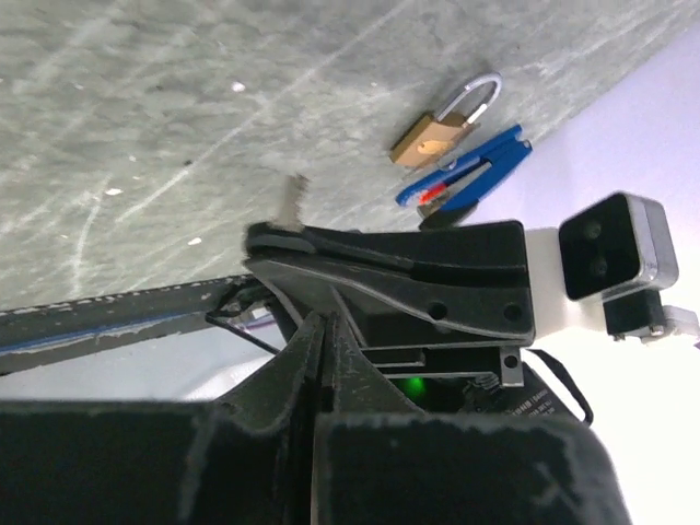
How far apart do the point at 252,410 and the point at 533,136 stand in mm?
576

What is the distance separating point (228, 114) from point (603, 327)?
0.218 metres

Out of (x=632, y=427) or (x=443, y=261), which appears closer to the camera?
(x=443, y=261)

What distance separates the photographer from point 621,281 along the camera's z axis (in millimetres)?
199

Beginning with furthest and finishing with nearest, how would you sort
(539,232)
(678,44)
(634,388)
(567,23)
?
(634,388), (678,44), (567,23), (539,232)

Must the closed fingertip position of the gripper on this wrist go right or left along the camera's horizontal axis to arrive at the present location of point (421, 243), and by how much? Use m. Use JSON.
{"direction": "right", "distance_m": 0.038}

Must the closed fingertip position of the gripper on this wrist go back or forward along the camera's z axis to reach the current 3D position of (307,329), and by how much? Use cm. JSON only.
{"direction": "back", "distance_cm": 2.7}

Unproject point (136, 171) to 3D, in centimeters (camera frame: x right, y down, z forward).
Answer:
(-12.0, -5.1, 26.4)

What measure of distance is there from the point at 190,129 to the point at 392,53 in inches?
5.03

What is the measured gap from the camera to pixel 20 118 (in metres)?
0.197

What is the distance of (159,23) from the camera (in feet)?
0.625

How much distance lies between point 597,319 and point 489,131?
12.50 inches

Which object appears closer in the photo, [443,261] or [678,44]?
[443,261]

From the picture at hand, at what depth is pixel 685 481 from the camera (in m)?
0.599

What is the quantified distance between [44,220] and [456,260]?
224mm

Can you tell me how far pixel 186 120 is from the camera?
248mm

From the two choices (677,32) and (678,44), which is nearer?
(677,32)

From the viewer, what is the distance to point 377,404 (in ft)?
0.259

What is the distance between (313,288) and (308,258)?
2.1 cm

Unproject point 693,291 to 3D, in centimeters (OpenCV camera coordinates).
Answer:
(42.1, 3.6, 57.5)

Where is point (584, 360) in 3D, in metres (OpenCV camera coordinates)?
(0.328, 0.137, 0.659)

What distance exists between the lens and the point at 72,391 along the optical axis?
540 millimetres

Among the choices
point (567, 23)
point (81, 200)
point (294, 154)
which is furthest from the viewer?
point (567, 23)

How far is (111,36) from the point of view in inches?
7.29

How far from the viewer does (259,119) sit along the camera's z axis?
0.917 feet

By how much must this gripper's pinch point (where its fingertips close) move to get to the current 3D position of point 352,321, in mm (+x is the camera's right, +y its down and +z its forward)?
(8, 8, 61)

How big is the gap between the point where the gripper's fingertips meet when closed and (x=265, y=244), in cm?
4.3
